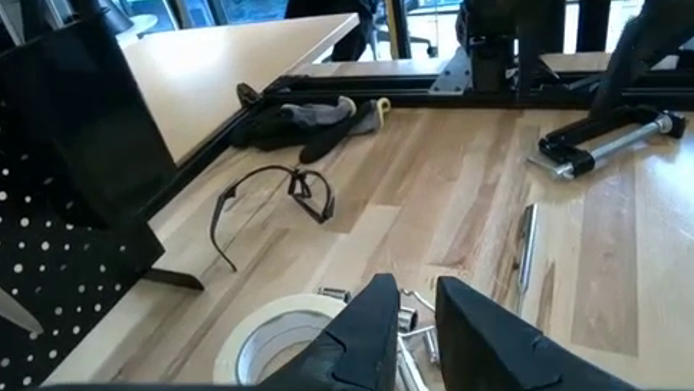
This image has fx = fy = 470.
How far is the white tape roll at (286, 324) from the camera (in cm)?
40.0
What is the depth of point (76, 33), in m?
0.300
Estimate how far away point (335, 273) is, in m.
0.460
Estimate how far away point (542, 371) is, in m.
0.063
